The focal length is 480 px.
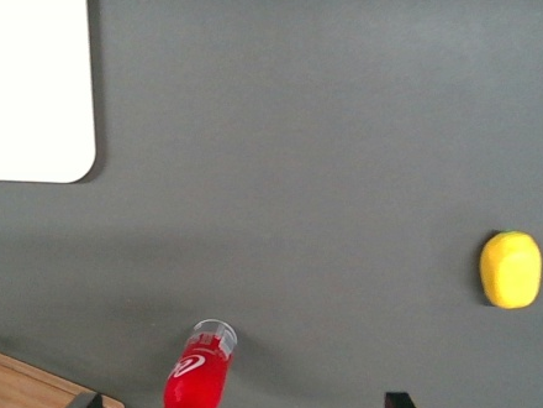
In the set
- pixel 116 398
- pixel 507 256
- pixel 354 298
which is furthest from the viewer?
pixel 116 398

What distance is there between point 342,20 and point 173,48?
6.44 inches

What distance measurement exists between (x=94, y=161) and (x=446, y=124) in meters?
0.357

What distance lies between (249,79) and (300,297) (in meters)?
0.233

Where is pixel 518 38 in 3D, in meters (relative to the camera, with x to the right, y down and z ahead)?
(0.233, -0.155, 0.458)

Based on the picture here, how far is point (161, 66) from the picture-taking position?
1.553 feet

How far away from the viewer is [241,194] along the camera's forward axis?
0.496 metres

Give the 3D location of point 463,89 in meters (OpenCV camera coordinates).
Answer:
(0.186, -0.110, 0.468)

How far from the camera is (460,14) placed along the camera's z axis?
45.6 cm

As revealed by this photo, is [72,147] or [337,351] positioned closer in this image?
[72,147]

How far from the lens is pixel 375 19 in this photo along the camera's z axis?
1.506 ft

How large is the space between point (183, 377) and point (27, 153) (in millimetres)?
280

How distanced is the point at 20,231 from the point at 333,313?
0.354 m

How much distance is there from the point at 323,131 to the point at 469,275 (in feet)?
0.716

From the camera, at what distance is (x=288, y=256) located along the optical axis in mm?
507

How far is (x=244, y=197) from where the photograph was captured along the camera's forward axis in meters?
0.496

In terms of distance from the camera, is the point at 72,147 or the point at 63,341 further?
the point at 63,341

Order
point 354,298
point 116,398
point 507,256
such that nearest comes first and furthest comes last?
1. point 507,256
2. point 354,298
3. point 116,398

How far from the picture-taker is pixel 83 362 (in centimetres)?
54.2

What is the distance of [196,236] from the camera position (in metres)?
0.506

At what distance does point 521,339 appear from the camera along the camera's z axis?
1.694 ft

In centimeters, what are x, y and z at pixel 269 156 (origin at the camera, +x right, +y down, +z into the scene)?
(-0.2, -4.7, 48.7)
